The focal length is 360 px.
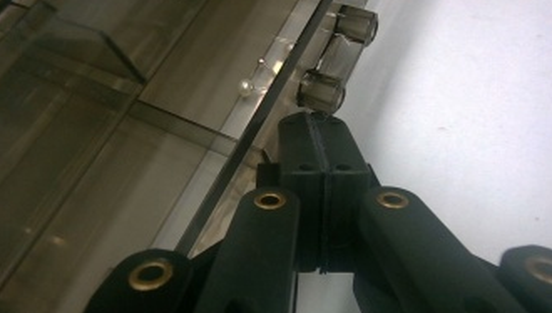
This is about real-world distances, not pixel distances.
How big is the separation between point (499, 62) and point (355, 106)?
4.8 cm

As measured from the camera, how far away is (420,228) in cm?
6.1

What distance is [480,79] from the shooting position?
0.113m

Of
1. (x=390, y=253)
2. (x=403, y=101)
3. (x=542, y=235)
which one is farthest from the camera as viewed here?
(x=403, y=101)

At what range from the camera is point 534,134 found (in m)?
0.103

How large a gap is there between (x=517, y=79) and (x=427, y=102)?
0.094 ft

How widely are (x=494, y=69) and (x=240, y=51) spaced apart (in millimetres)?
86

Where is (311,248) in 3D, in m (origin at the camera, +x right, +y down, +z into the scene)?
(0.008, 0.019, 0.076)

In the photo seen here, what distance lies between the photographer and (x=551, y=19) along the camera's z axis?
117mm

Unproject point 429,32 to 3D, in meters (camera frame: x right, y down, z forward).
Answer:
(0.053, -0.043, 0.124)

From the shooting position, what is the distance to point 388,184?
105 mm

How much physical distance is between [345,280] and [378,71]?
2.69 inches

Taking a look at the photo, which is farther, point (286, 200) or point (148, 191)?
point (148, 191)

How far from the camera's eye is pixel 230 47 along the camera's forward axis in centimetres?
13.5

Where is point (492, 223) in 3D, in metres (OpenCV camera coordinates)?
(0.058, 0.018, 0.095)

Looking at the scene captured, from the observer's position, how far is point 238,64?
0.131m

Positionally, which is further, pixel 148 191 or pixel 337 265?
pixel 148 191

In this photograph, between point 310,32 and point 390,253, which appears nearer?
point 390,253

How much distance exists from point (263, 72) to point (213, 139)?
0.098 ft

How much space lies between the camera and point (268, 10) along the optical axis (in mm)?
139

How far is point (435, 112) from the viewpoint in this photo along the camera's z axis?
0.111 meters

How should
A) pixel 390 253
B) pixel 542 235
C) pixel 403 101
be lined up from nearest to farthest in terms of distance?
pixel 390 253 → pixel 542 235 → pixel 403 101
